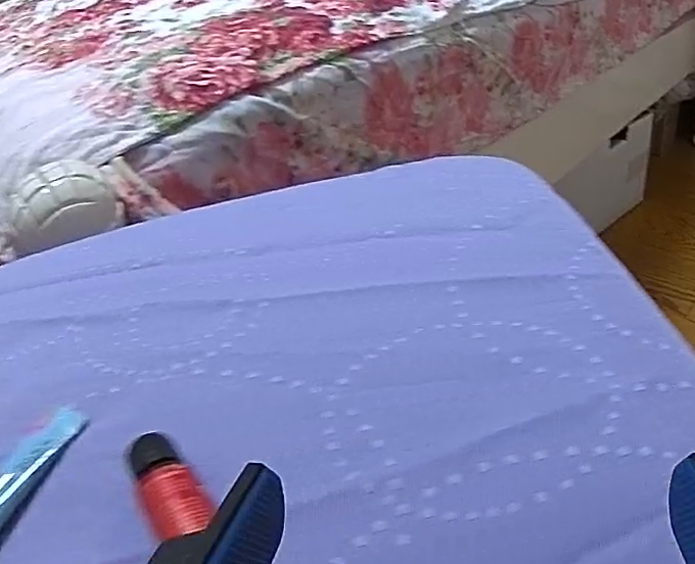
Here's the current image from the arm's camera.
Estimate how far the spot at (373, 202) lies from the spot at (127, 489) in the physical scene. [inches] My estimate is 7.6 inches.
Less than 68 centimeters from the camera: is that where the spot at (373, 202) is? Yes.
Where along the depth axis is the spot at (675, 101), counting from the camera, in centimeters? The spot at (675, 101) sits about 139.7 centimeters away.
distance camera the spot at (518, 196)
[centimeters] Close to 31.6 centimeters.
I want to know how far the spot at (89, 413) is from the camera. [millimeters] 240 millimeters, roughly.
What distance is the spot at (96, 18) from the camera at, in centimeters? Approximately 89.4 centimeters.
